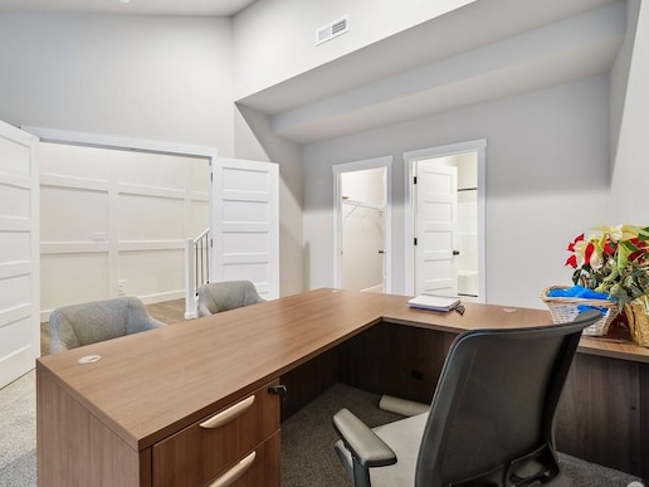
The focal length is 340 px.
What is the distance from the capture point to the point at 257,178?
410 centimetres

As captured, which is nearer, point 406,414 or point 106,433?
point 106,433

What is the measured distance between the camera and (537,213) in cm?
335

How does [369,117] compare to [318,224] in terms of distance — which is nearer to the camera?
[369,117]

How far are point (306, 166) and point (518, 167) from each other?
271 cm

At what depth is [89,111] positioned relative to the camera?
323 cm

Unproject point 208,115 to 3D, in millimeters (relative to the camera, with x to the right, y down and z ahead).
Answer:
(-1346, -1480, 3920)

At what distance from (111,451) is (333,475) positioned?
1.16 m

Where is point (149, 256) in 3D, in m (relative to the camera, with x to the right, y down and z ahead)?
(-2.98, 0.21, 5.72)

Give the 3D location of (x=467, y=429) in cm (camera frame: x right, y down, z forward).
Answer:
(33, 43, 80)

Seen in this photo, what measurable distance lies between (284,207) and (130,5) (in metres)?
2.67

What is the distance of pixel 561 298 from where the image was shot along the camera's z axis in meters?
1.46

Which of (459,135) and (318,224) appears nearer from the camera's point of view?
(459,135)

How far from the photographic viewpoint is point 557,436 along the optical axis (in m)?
1.85

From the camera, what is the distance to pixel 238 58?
3973mm

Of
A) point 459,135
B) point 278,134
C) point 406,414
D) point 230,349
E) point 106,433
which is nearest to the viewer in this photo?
point 106,433

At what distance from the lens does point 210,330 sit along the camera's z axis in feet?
5.19

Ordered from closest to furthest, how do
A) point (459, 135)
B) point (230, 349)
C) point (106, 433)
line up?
1. point (106, 433)
2. point (230, 349)
3. point (459, 135)

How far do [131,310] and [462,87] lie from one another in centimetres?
327

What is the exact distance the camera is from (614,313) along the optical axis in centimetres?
146

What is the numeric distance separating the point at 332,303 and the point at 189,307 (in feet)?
9.58

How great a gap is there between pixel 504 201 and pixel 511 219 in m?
0.19

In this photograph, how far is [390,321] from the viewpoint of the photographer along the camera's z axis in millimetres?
1814
